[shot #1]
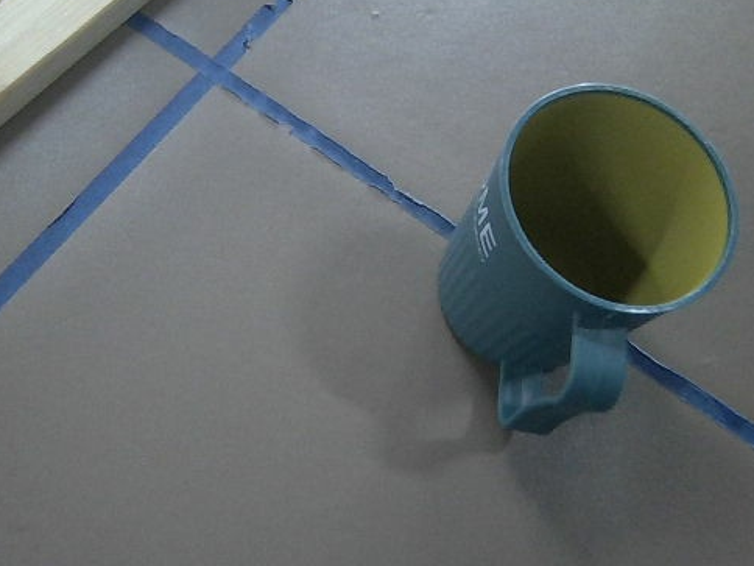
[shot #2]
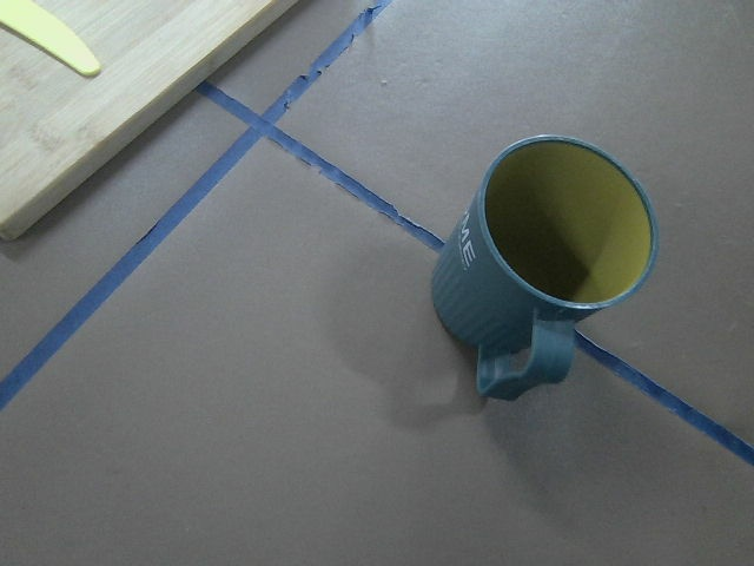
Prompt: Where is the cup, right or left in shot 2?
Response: right

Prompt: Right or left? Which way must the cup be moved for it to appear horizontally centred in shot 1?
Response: left

